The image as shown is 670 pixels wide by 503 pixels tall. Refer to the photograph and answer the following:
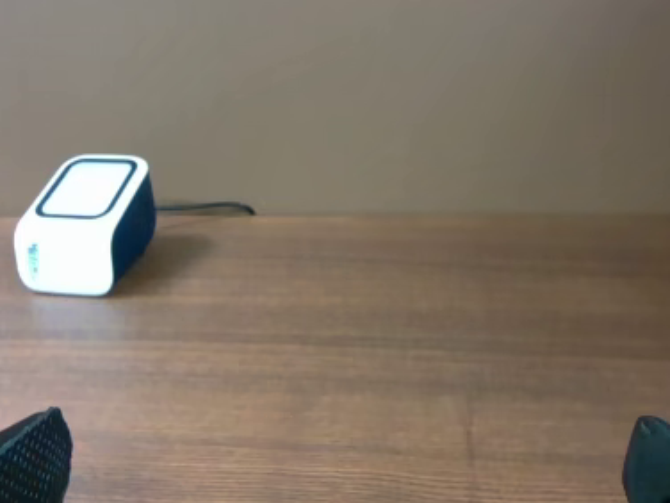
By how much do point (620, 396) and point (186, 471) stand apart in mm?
272

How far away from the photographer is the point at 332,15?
54.6 centimetres

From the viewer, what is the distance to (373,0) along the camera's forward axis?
1.762 feet

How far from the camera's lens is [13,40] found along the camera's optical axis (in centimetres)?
57.4

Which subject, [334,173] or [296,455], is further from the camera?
[334,173]

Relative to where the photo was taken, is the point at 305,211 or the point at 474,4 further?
the point at 305,211

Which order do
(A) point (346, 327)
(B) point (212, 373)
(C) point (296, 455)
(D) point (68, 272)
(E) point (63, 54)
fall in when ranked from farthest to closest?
(E) point (63, 54) > (D) point (68, 272) > (A) point (346, 327) > (B) point (212, 373) > (C) point (296, 455)

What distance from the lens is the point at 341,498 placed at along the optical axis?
1.015 feet

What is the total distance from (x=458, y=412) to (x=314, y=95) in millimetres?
354

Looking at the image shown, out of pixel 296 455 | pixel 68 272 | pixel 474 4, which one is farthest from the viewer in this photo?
pixel 474 4

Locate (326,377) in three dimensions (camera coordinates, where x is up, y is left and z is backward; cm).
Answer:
(-8.5, 0.5, -39.7)

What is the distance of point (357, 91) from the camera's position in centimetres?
57.8

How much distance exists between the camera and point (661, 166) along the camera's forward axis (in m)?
0.59

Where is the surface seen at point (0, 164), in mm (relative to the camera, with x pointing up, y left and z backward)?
(96, 368, -639)

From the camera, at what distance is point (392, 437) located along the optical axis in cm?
34.7

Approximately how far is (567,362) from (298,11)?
39.2 centimetres

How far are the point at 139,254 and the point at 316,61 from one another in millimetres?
253

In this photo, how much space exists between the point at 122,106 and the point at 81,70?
0.05 m

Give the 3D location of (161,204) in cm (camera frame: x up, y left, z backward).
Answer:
(5.3, 19.4, -65.1)

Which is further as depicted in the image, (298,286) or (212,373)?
(298,286)

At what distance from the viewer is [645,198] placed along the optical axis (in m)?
0.61

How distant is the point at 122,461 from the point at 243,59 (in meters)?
0.39

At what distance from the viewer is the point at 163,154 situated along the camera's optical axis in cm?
62.3
